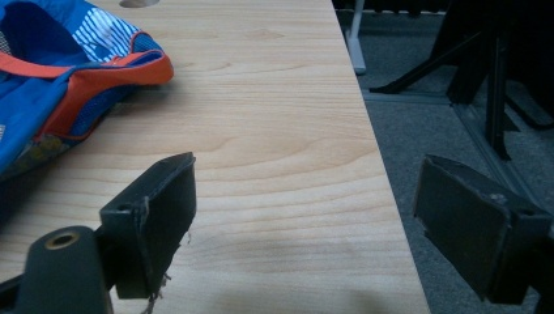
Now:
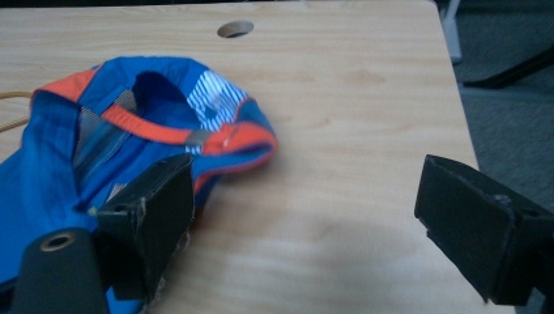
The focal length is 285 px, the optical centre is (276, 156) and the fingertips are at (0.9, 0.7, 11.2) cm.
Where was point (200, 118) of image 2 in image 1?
[89, 56]
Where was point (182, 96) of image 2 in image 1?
[67, 33]
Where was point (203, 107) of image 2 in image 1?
[92, 44]
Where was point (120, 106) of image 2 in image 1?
out of view
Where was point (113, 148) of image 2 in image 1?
out of view
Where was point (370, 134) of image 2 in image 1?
[269, 72]
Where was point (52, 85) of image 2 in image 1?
out of view
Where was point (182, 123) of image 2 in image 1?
[69, 65]
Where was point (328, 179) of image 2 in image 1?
[227, 105]
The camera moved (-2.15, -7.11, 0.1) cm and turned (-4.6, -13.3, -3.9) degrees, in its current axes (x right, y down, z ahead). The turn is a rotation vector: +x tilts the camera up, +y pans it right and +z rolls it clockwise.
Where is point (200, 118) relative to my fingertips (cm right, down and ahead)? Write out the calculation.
Same point in image 1: (89, 56)
Lens distortion: small
Corrected for the turn = (89, 56) rotated by (4.6, 13.3, 3.9) degrees = (175, 33)
Parallax in y = 33 - 118 = -85 px
Pixels from centre = 33 - 156 = -123 px
Depth = (focal length · move down - pixels from centre · move ahead) / parallax = (285 · (-7.11) - (-123) · 0.1) / (-85) = (-2026.35 - (-12.3)) / (-85) = -2014.05 / (-85) = 23.7 cm
Right of the camera = (x - centre x) · depth / focal length = (200 - 276) · 23.7 / 285 = -6.3 cm
Down from the camera = (y - centre y) · depth / focal length = (118 - 156) · 23.7 / 285 = -3.2 cm
Offset = (right, down, depth) - fingertips = (-6.3, -3.2, 23.7) - (0.9, 0.7, 11.2) = (-7.2, -3.9, 12.5) cm
Between the fingers? no
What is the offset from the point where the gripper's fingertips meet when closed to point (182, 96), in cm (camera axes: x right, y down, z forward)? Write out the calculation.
Same point in image 1: (67, 33)
Lens distortion: small
Corrected for the turn = (67, 33) rotated by (4.6, 13.3, 3.9) degrees = (158, 12)
Parallax in y = 12 - 96 = -84 px
Pixels from centre = 12 - 156 = -144 px
Depth = (focal length · move down - pixels from centre · move ahead) / parallax = (285 · (-7.11) - (-144) · 0.1) / (-84) = (-2026.35 - (-14.4)) / (-84) = -2011.95 / (-84) = 24.0 cm
Right of the camera = (x - centre x) · depth / focal length = (182 - 276) · 24.0 / 285 = -7.9 cm
Down from the camera = (y - centre y) · depth / focal length = (96 - 156) · 24.0 / 285 = -5.1 cm
Offset = (right, down, depth) - fingertips = (-7.9, -5.1, 24.0) - (0.9, 0.7, 11.2) = (-8.8, -5.8, 12.8) cm
Between the fingers? no
